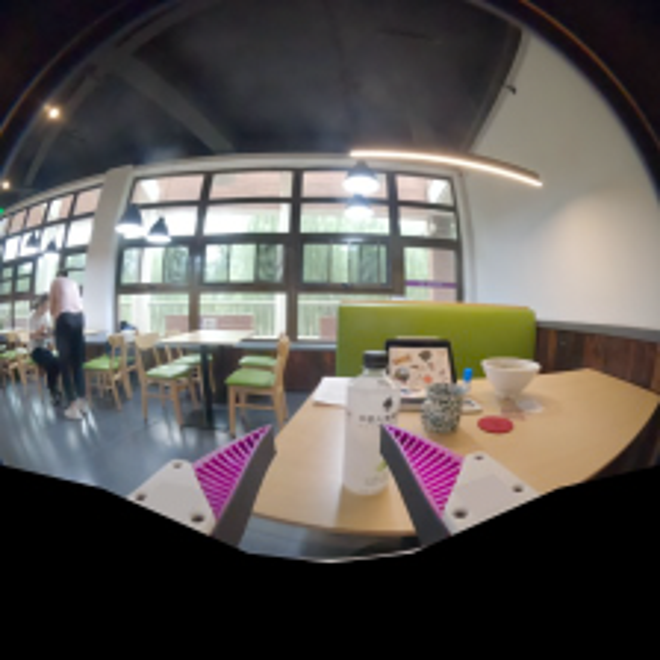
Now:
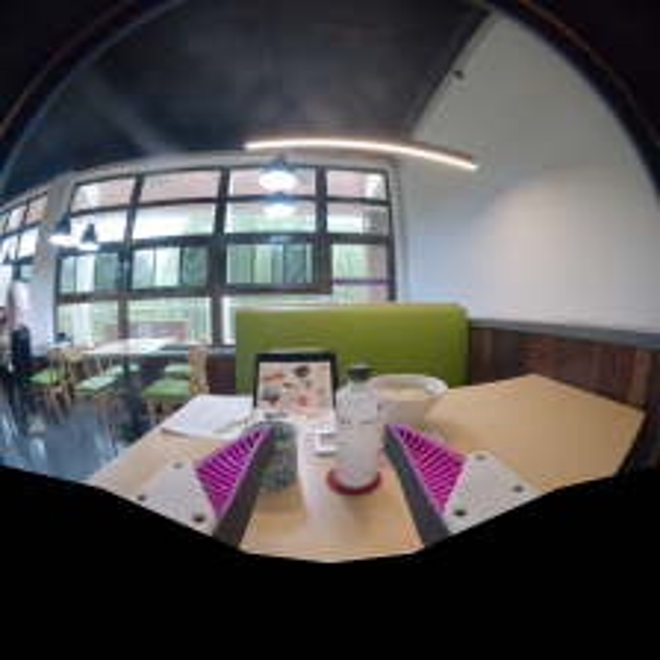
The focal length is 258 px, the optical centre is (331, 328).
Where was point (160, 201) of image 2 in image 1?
[231, 199]
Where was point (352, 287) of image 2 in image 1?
[423, 289]
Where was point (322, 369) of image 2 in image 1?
[441, 354]
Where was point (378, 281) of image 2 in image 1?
[447, 284]
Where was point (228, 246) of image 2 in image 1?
[304, 245]
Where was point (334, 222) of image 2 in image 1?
[405, 226]
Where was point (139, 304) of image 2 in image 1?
[213, 298]
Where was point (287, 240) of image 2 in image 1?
[362, 241]
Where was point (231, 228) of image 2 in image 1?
[304, 228]
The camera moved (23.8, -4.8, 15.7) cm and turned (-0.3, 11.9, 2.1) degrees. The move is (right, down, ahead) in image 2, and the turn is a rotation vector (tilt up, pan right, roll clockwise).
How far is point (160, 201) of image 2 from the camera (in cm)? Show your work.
Match in image 1: (231, 199)
Lens distortion: too large to triangulate
Depth by eye ≈ 246.8 cm
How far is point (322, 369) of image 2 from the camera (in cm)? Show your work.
Match in image 1: (441, 354)
Lens distortion: too large to triangulate
Depth by eye ≈ 76.7 cm
